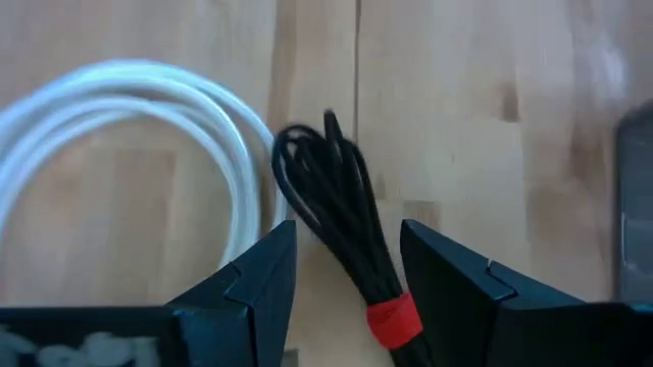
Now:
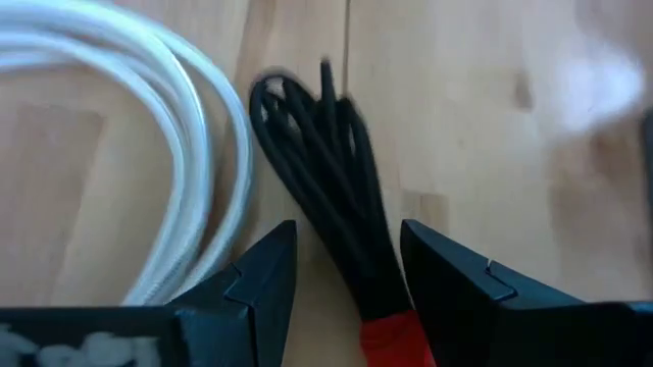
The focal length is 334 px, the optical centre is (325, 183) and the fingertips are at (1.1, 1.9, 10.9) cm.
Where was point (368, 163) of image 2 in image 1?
[364, 191]
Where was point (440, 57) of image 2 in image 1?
[437, 79]
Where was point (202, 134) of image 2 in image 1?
[248, 166]
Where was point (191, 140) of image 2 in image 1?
[240, 170]
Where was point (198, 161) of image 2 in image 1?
[247, 187]
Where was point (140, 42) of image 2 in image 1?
[191, 95]
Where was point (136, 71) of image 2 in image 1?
[191, 118]
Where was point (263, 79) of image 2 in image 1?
[284, 130]
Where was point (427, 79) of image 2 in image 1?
[424, 100]
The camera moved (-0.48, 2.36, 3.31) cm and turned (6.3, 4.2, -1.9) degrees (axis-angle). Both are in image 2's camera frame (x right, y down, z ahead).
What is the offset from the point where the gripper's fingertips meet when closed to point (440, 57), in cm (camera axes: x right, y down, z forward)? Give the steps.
Same point in image 1: (437, 79)
Lens distortion: small
Without the rotation = (437, 79) rotated by (-6.3, -4.2, 1.9) degrees = (410, 123)
Disparity in y = 123 - 57 = 66 px
Pixels from centre = 123 - 183 = -60 px
Depth = (focal length * move down - pixels from centre * move ahead) / disparity = (334 * 2.36 - (-60) * 3.31) / 66 = (788.24 - (-198.6)) / 66 = 986.84 / 66 = 15.0 cm
Right of the camera = (x - centre x) * depth / focal length = (440 - 325) * 15.0 / 334 = 5.2 cm
Down from the camera = (y - centre y) * depth / focal length = (57 - 183) * 15.0 / 334 = -5.7 cm
From the fingertips = (right, down, depth) - fingertips = (5.2, -5.7, 15.0) - (1.1, 1.9, 10.9) = (4.1, -7.6, 4.1) cm
Between the fingers? no
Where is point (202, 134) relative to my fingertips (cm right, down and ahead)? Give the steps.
Same point in image 1: (248, 166)
Lens distortion: small
Without the rotation = (248, 166) rotated by (-6.3, -4.2, 1.9) degrees = (222, 200)
Disparity in y = 200 - 134 = 66 px
Pixels from centre = 200 - 183 = 17 px
Depth = (focal length * move down - pixels from centre * move ahead) / disparity = (334 * 2.36 - 17 * 3.31) / 66 = (788.24 - 56.27) / 66 = 731.97 / 66 = 11.1 cm
Right of the camera = (x - centre x) * depth / focal length = (202 - 325) * 11.1 / 334 = -4.1 cm
Down from the camera = (y - centre y) * depth / focal length = (134 - 183) * 11.1 / 334 = -1.6 cm
From the fingertips = (right, down, depth) - fingertips = (-4.1, -1.6, 11.1) - (1.1, 1.9, 10.9) = (-5.2, -3.5, 0.2) cm
Between the fingers? no
